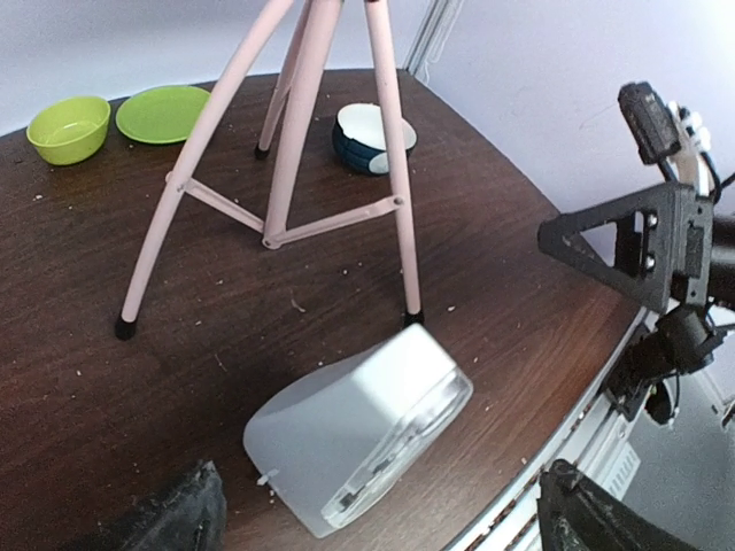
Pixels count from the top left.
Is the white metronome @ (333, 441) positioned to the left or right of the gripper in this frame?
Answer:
left
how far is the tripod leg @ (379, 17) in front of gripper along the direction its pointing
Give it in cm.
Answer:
17.1
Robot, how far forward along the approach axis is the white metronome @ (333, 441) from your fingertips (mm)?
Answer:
60
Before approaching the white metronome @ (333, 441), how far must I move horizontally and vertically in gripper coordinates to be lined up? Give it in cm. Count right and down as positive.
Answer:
(-2.2, 4.6)
